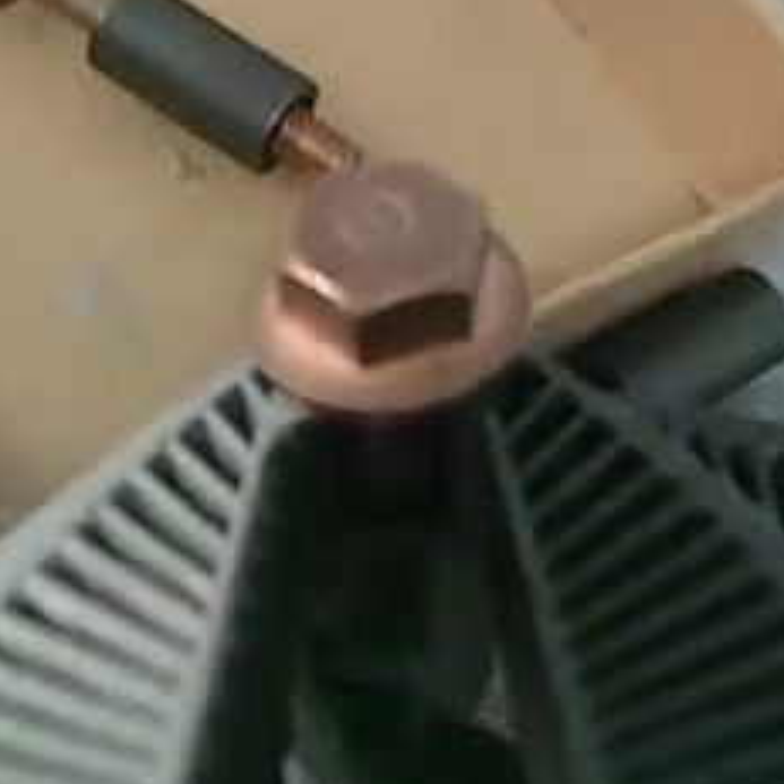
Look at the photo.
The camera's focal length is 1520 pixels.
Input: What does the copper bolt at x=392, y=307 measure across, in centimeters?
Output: Around 2 cm across.
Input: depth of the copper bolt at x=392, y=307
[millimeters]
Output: That's 112 mm.
